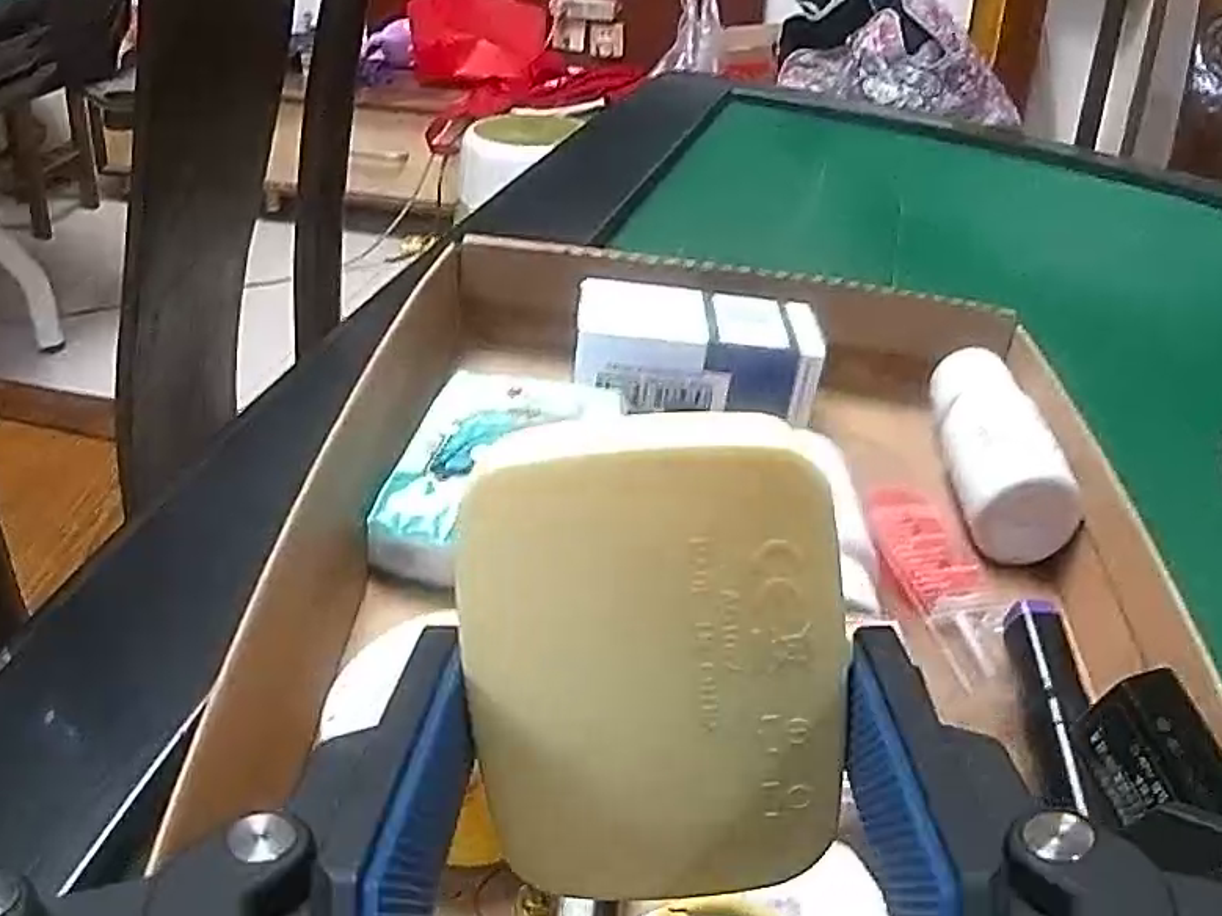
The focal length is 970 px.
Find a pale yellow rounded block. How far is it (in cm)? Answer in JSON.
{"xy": [648, 604], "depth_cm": 10.6}
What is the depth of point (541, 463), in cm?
10.6
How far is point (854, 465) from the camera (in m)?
0.300
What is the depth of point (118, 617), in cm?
21.5
